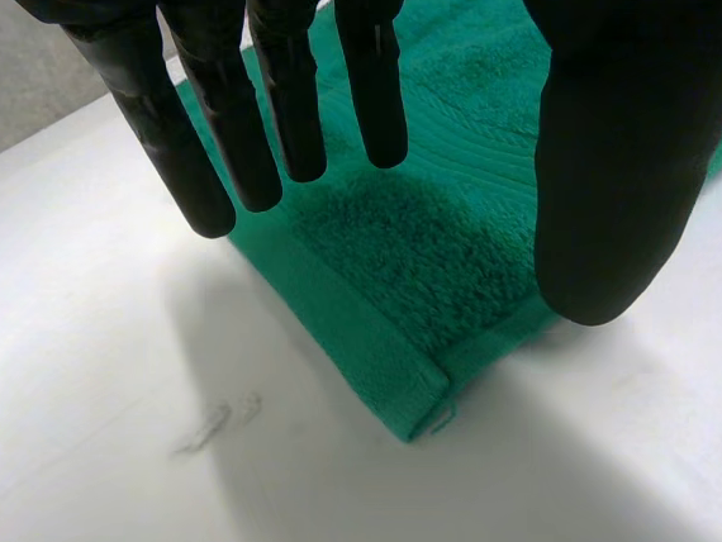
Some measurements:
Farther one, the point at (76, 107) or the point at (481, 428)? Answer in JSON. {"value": "point at (76, 107)"}
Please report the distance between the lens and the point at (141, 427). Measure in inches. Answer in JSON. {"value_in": 5.5}
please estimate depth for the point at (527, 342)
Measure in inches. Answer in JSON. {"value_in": 4.6}
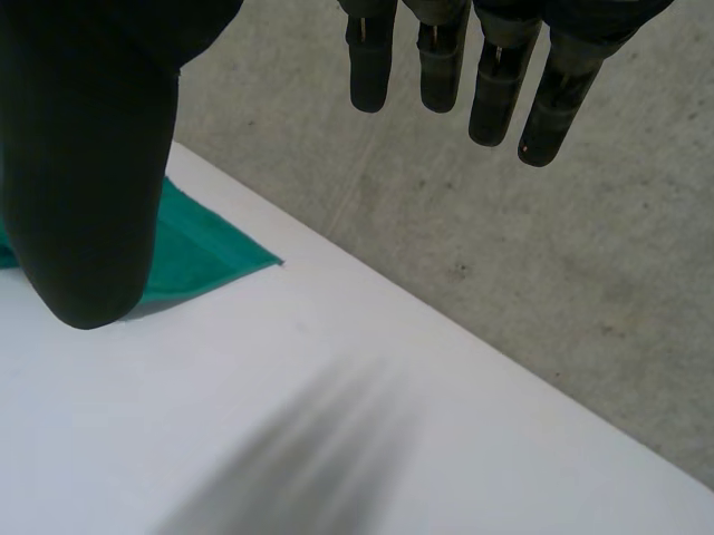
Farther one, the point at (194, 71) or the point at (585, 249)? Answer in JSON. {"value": "point at (194, 71)"}
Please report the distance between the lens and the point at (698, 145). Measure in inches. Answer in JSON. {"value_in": 19.6}
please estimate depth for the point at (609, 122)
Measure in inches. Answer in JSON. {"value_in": 20.8}
